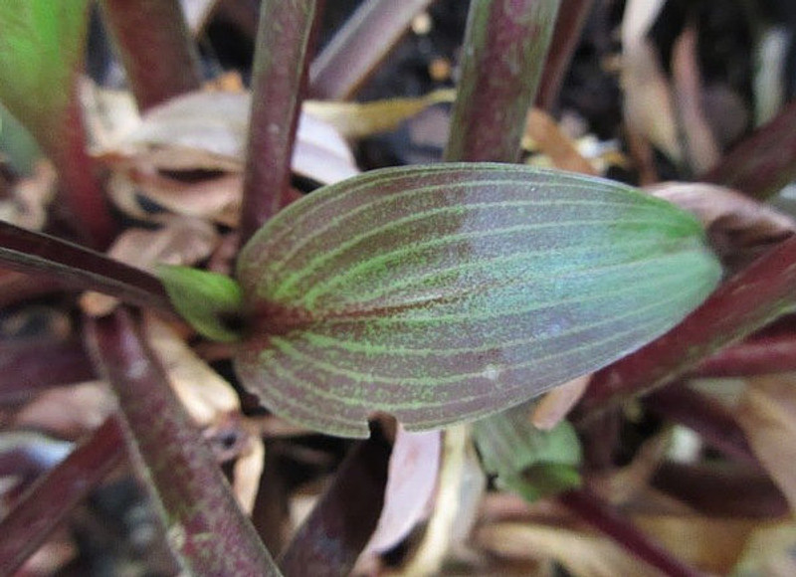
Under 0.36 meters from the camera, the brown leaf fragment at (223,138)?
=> Yes.
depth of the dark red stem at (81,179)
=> Around 0.188 meters.
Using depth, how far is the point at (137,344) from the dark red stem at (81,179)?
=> Around 0.030 meters.
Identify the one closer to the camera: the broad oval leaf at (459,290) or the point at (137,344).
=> The broad oval leaf at (459,290).
